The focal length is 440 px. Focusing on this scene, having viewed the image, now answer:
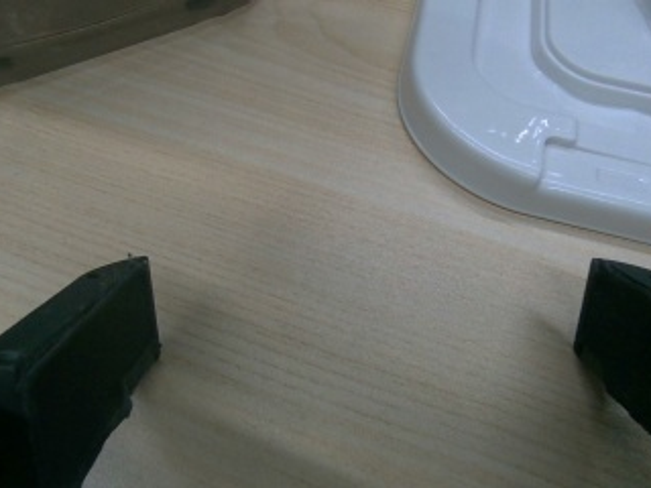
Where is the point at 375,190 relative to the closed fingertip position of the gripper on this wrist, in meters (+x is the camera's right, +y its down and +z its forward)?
(0.004, -0.020, 0.003)

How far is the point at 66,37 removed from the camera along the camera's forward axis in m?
0.139

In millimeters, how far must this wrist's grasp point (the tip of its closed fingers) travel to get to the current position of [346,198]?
19

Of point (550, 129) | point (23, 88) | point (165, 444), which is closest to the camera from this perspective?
point (165, 444)

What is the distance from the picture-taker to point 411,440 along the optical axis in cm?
8.8

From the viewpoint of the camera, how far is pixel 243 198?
0.115m

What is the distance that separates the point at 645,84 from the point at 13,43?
0.604 feet

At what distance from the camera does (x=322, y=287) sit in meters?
0.103

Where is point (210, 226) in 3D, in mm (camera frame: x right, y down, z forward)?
(-29, -4, 111)

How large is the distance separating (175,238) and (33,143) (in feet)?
0.179

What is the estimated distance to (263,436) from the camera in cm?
8.9

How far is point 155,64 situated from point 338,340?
10.4 centimetres

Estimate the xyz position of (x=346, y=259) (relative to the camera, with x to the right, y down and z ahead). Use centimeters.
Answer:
(0.5, 0.4, 10.6)

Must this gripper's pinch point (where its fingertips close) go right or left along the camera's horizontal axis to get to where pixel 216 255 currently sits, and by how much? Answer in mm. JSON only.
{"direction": "left", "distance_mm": 36}

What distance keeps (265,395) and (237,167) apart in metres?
0.060

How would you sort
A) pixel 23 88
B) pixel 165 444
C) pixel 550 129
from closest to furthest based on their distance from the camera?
pixel 165 444
pixel 550 129
pixel 23 88

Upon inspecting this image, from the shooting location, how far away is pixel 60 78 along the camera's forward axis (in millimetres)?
135

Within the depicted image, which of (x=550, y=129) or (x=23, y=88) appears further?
(x=23, y=88)

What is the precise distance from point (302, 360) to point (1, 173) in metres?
0.097

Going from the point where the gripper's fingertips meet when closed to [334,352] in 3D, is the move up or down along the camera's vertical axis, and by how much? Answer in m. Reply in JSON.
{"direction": "down", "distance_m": 0.017}

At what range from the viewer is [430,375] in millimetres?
94

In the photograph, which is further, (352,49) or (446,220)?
(352,49)

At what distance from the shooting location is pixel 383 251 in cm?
10.8

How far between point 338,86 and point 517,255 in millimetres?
71

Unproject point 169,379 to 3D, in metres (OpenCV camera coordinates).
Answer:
(-0.033, 0.029, 0.094)

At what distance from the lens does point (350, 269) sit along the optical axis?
105mm
